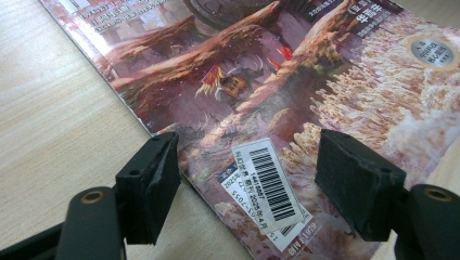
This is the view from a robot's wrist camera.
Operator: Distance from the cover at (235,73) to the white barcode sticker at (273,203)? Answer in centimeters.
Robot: Roughly 7.4 centimeters in a straight line.
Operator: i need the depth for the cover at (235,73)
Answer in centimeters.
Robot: 13.5 centimeters from the camera.
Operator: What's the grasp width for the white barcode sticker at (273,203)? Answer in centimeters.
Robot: About 1.9 centimeters.
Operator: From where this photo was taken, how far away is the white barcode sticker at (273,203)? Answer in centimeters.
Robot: 10.3 centimeters or so.
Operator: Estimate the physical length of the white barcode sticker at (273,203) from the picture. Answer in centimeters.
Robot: I'd put the white barcode sticker at (273,203) at 4.0 centimeters.
